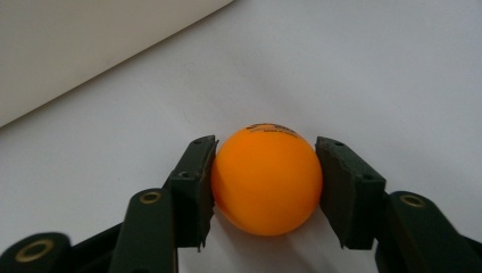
Quick one: is the small orange ping-pong ball under 1.7 cm wide? -> No.
